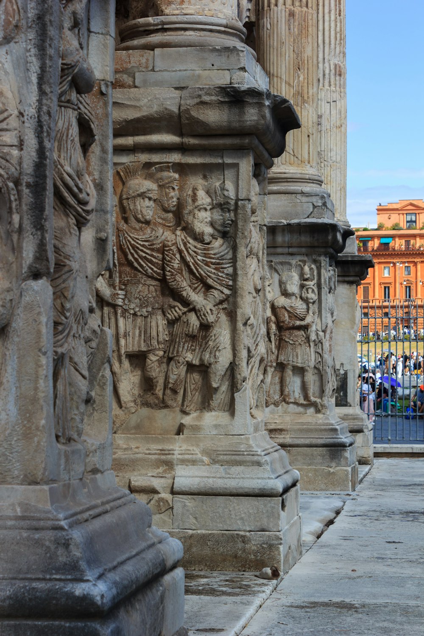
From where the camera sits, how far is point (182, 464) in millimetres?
6289

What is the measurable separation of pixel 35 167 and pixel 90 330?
852 mm

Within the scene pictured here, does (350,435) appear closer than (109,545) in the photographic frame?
No

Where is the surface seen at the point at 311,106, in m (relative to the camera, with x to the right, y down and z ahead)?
(1.07, -2.29, 10.91)

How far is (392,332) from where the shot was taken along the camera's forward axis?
44.5m

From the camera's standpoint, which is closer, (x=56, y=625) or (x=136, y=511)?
(x=56, y=625)

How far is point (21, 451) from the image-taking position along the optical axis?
331cm

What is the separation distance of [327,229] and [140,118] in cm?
418

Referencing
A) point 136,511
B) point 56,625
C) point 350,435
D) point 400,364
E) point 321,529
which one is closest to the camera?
point 56,625

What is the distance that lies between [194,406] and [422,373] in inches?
563

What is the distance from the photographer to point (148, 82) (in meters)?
6.57

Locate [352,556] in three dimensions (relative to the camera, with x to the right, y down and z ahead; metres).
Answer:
(0.94, 1.60, 6.77)

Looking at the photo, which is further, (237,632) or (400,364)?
(400,364)

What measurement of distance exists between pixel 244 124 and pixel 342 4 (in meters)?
8.28

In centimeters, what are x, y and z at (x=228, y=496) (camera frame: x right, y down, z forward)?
(10, 108, 609)

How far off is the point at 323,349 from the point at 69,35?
7270 mm

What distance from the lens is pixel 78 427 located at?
12.2 feet

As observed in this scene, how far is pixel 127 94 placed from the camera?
255 inches

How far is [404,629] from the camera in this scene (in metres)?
4.73

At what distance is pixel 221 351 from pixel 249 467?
78 cm

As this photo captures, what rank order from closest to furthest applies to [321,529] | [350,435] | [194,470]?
[194,470], [321,529], [350,435]

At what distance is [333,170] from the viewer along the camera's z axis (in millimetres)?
13984

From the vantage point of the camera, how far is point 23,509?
3232 mm
